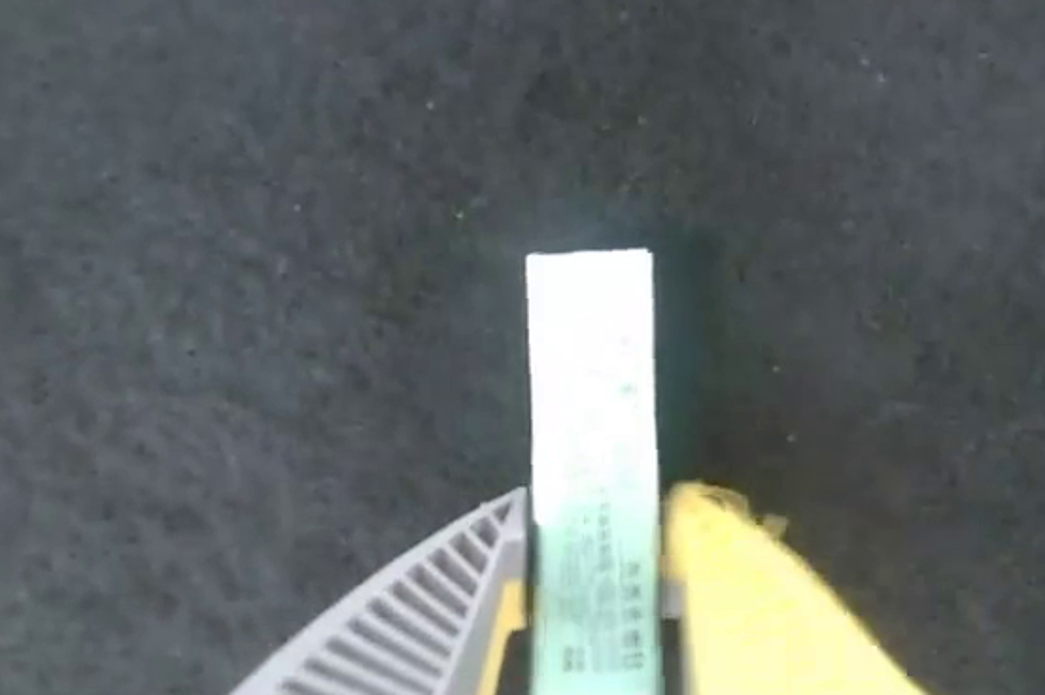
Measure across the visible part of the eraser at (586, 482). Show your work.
True size ≈ 1.7 cm
Opposite edges: (531, 483), (658, 481)
Apparent size = √((658 - 531)² + (483 - 481)²) = 127 px
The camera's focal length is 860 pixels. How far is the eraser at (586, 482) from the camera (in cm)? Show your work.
Distance = focal length × true size / apparent size = 860 × 1.7 / 127 = 11.5 cm
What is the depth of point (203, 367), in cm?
13.1
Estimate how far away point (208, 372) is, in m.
0.131
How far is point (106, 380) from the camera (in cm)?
13.2
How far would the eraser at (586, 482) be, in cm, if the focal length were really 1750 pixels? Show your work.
Distance = focal length × true size / apparent size = 1750 × 1.7 / 127 = 23.4 cm
